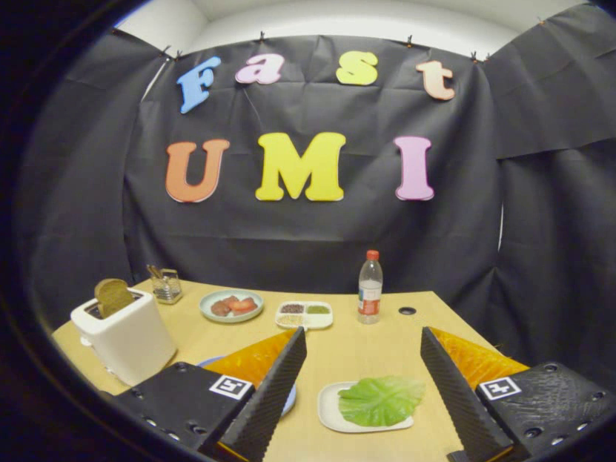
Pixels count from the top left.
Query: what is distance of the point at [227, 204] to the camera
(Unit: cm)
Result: approx. 95.4 cm
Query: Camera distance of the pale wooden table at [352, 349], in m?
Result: approx. 0.486 m
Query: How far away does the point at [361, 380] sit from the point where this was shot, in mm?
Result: approx. 343 mm
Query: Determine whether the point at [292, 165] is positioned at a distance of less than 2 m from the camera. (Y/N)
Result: Y
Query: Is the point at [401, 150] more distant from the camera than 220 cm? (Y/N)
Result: N
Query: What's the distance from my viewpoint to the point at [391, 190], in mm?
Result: approx. 906 mm
